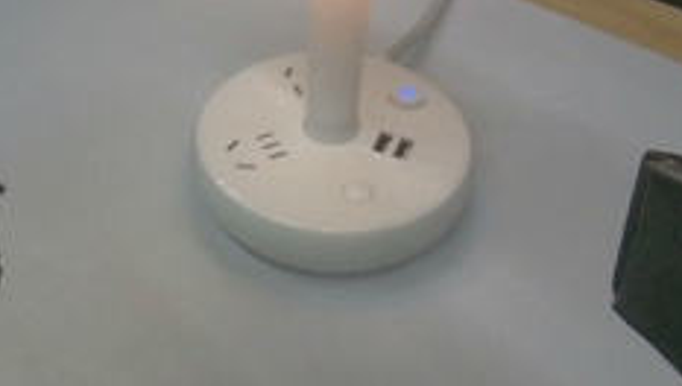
what is distance of the spot at pixel 645,375 to the camera 241 mm
Distance of the spot at pixel 323,270 from the lens? 245 mm
how much further back is the spot at pixel 33,59 compared to the spot at pixel 235,214 93 mm
In three-dimensional space, how far apart are the spot at pixel 33,59 and the spot at pixel 323,270? 216 mm
How much distance separates the camera from the spot at pixel 285,334? 236 mm
What distance is there between the spot at pixel 273,282 and the spot at pixel 285,334? 23 mm
